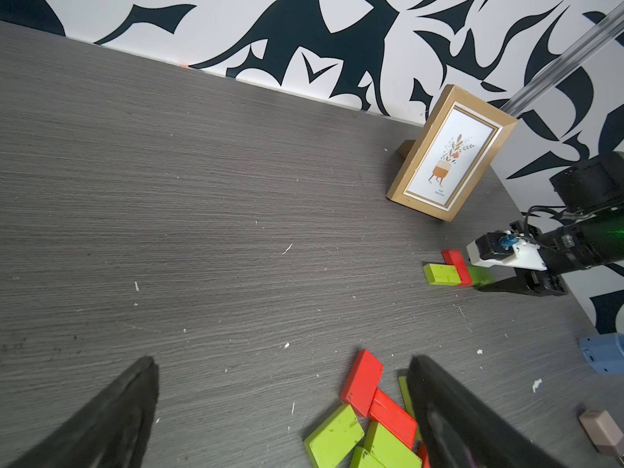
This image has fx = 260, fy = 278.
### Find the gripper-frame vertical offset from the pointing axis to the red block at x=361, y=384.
199 millimeters down

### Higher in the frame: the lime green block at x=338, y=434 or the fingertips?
the fingertips

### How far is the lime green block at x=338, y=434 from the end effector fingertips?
235 millimeters

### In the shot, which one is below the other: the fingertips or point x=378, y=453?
point x=378, y=453

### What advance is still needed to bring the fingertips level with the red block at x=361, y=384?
127 millimeters

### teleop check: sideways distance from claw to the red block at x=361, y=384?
94 millimeters right

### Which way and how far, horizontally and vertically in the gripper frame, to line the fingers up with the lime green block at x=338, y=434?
60 millimeters right, 210 millimeters down

